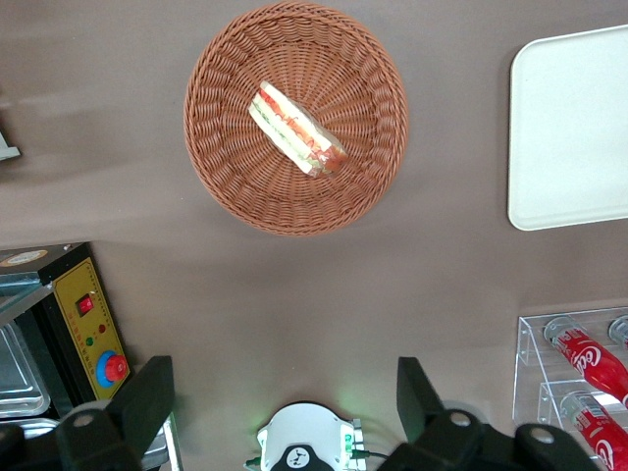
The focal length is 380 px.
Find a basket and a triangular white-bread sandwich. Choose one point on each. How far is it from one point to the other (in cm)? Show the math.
Basket: at (312, 51), depth ≈ 49.9 cm
Triangular white-bread sandwich: at (299, 136), depth ≈ 44.6 cm
Offset across the image ≈ 12.8 cm
Depth offset = 49.9 − 44.6 = 5.3 cm
Straight-line distance = √(offset across the image² + depth offset²) = √(12.8² + 5.3²) = 13.9 cm
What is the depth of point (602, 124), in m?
0.532
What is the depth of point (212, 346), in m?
0.683
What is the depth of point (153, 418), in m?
0.130
